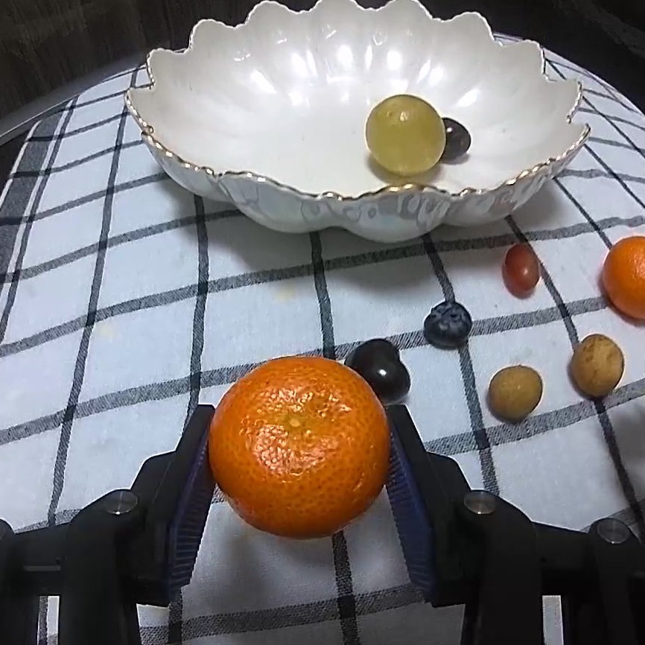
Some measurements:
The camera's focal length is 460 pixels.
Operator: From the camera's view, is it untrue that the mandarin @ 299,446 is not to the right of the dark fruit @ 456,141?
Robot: no
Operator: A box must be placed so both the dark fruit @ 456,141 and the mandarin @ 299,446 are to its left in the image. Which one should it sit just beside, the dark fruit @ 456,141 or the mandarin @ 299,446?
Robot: the dark fruit
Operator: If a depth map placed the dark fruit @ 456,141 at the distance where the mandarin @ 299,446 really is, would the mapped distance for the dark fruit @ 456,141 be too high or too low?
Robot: too low
